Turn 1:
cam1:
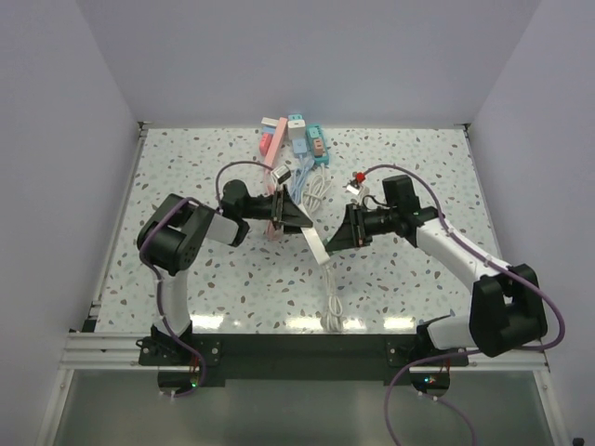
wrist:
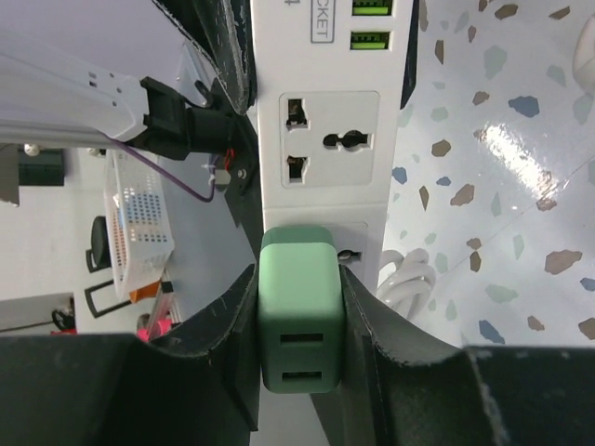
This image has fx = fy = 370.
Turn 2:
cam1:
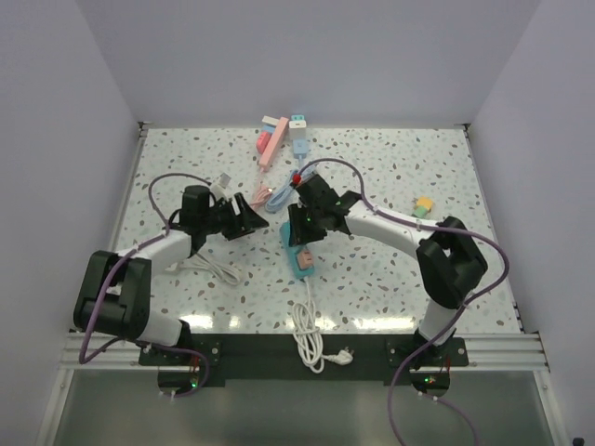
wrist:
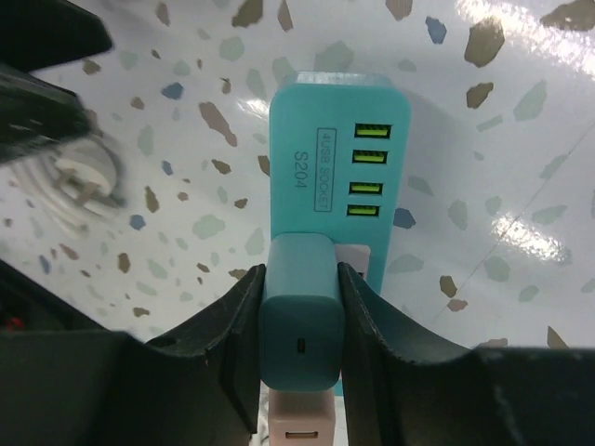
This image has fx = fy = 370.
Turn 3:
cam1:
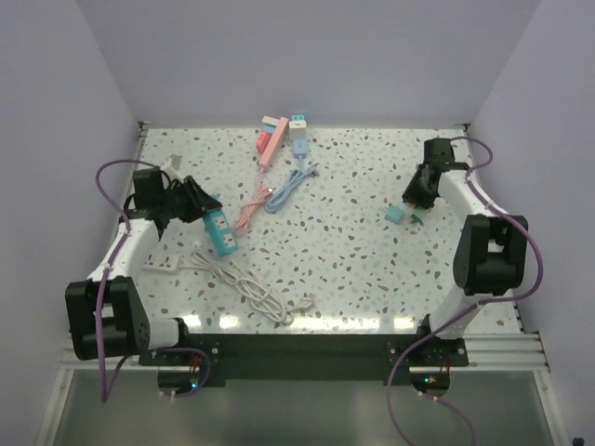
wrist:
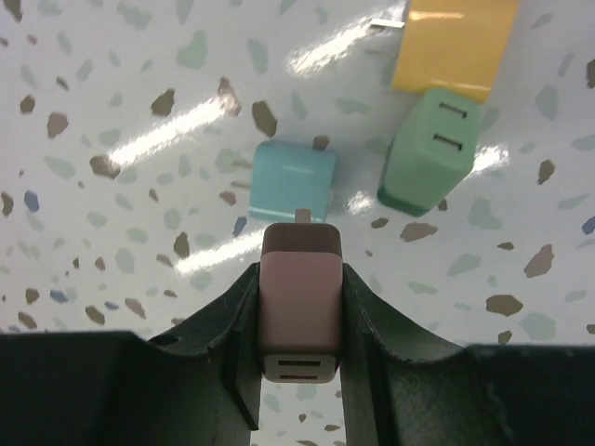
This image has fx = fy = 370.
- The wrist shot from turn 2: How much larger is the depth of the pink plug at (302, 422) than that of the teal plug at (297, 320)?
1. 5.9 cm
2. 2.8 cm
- 2
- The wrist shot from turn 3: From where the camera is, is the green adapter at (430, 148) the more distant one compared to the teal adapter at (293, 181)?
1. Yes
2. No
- 2
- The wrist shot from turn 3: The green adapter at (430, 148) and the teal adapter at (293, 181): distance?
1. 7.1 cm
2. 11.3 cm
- 1
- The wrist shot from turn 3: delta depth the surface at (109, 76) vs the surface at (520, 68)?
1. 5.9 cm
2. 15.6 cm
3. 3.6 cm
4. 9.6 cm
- 3
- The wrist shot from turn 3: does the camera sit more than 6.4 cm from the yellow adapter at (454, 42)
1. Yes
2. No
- 1
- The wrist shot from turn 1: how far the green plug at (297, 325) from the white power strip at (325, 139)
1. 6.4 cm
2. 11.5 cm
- 1
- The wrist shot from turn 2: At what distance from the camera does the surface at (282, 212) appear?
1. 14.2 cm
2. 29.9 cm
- 1
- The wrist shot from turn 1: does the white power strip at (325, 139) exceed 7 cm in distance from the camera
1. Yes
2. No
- 1
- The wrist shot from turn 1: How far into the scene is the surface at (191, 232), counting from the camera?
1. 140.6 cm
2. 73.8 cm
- 2
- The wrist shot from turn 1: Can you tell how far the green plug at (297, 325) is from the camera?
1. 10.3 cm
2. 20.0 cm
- 1
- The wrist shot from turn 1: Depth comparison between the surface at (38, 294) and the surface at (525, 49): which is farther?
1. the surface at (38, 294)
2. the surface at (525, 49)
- 1
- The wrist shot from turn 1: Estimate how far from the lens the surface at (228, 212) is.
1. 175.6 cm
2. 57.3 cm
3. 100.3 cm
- 2
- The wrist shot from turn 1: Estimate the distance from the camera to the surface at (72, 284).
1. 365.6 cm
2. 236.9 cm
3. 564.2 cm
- 2
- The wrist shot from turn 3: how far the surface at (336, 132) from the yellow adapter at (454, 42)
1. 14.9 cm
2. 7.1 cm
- 2
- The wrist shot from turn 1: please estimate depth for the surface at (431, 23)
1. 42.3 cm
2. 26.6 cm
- 2
